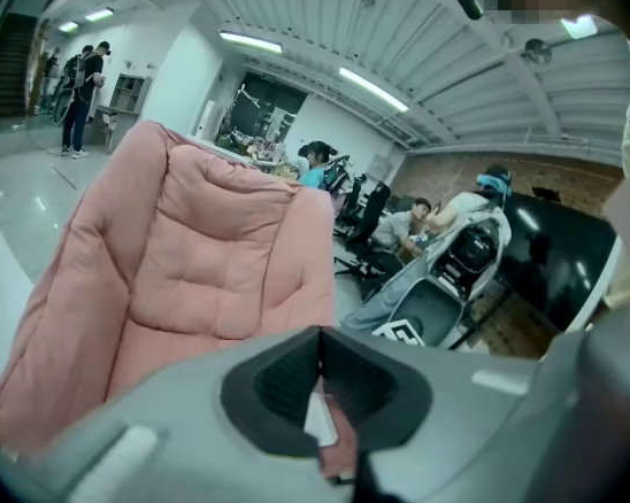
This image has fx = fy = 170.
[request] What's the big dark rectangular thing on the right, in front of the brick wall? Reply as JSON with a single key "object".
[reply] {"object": "large dark screen"}
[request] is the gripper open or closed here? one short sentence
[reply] I can't tell for sure, since the jaws aren't shown clearly enough at the bottom of the frame.
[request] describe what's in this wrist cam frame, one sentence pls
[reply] A wide-angle view of a busy indoor workspace with a padded pink chair up close on the left, several people sitting and standing further back, a brick wall with a large dark screen on the right, and the gripper along the bottom.
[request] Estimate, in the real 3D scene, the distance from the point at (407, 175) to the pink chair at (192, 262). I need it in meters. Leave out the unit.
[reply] 4.59
